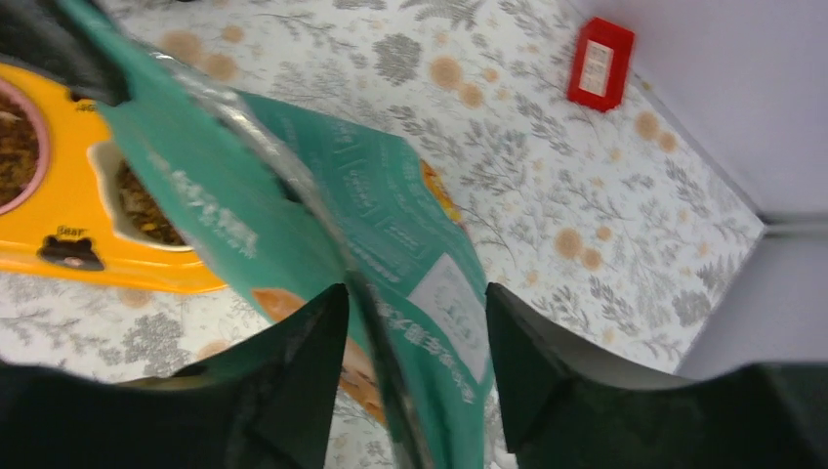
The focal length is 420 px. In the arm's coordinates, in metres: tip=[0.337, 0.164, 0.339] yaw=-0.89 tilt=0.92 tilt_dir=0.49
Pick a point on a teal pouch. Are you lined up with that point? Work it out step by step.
Teal pouch: at (236, 210)
Going straight down, the gripper lands at: (392, 281)
Offset right in the picture ≈ -0.063 m
Offset up in the picture ≈ 0.029 m
Picture right, in the arm's axes = (cos(yaw), sin(yaw)) = (cos(-0.89), sin(-0.89)) = (0.629, -0.777)
Picture up, in the arm's axes = (-sin(yaw), cos(yaw)) = (0.777, 0.629)
Move = offset right × picture right + offset up × picture up = -0.063 × (0.629, -0.777) + 0.029 × (0.777, 0.629) = (-0.017, 0.067) m
New position = tip + move = (0.337, 0.164) + (-0.017, 0.067) = (0.320, 0.231) m
Length of the move = √((-0.017)² + 0.067²) = 0.069 m
Lined up (within 0.02 m)? 0.069 ≥ 0.02, so no
